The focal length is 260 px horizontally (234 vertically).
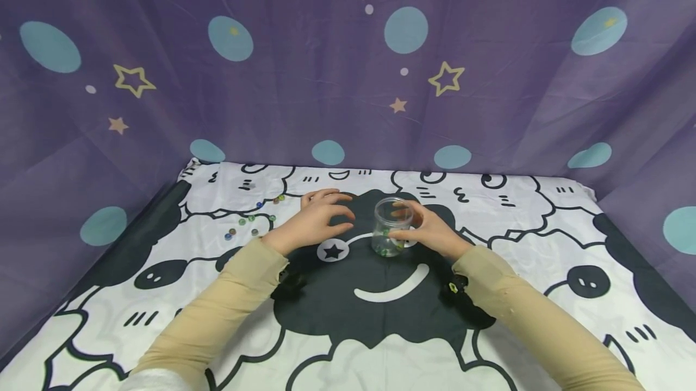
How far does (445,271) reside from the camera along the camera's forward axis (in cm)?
45.3

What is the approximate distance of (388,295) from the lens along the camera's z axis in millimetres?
426

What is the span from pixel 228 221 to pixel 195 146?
0.268 meters

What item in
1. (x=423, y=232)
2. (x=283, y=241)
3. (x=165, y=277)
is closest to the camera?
(x=283, y=241)

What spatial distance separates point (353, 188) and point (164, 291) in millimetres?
419

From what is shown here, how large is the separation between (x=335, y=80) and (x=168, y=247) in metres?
0.481

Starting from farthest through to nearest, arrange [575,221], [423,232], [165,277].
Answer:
[575,221]
[165,277]
[423,232]

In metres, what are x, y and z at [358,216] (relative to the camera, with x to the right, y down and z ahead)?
(0.008, 0.051, 0.560)

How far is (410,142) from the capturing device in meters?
0.614

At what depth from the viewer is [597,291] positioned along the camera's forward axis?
0.431 meters

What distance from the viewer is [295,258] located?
1.552 ft

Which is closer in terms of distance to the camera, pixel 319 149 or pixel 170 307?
pixel 170 307

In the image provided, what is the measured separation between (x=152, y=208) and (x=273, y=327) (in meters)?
0.427

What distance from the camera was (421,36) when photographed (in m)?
0.442

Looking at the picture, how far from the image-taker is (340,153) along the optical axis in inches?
25.98

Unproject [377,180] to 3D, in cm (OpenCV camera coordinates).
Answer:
(5.6, -4.1, 65.1)

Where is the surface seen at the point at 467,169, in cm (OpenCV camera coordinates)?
(28.8, -7.4, 66.6)

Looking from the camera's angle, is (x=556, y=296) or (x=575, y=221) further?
(x=575, y=221)

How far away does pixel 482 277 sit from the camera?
13.74 inches

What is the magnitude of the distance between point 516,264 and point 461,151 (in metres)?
0.298

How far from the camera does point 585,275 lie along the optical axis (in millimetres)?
452

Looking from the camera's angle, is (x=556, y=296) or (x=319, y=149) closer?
(x=556, y=296)

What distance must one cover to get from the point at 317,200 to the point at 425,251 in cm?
23.4
